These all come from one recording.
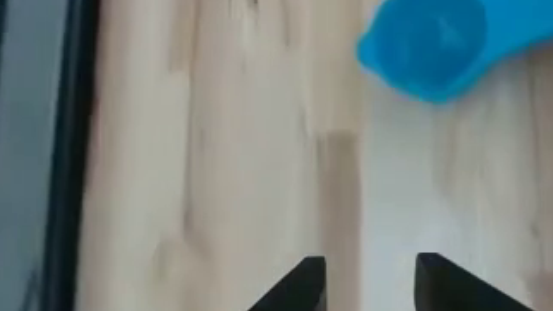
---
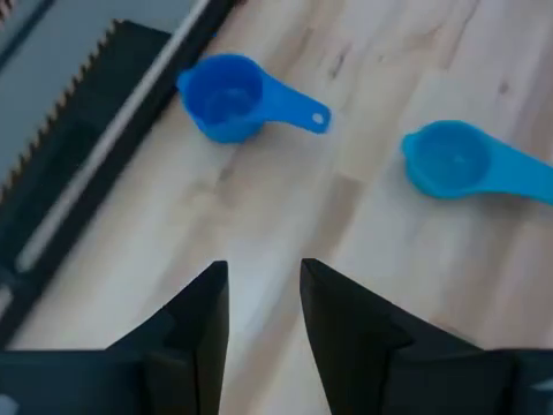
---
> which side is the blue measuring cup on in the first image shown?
Right.
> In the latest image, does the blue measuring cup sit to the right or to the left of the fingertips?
Right.
